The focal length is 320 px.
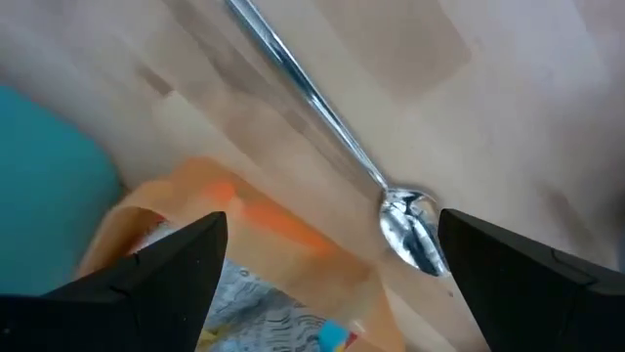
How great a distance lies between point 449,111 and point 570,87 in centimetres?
5.8

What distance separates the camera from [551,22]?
0.481ft

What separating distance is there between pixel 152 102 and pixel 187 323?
15.0 cm

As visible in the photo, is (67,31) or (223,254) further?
(67,31)

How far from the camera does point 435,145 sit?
183 millimetres

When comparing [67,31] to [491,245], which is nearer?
[491,245]

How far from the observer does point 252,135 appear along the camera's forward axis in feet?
0.63

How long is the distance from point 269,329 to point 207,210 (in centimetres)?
7.7

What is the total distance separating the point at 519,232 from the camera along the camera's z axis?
0.677 feet

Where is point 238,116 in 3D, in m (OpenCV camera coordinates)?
(-0.043, -0.034, 0.188)

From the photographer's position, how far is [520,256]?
0.236 feet

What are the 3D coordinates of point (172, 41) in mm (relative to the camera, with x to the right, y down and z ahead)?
(-74, -71, 170)

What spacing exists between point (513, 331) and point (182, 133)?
188 millimetres

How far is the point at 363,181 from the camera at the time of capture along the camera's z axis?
20.0 centimetres

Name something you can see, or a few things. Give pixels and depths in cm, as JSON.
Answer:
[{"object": "metal spoon", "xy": [322, 108], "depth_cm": 17.9}]

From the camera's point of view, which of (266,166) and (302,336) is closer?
(302,336)

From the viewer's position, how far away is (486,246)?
0.272 feet

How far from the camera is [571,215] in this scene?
0.20 m
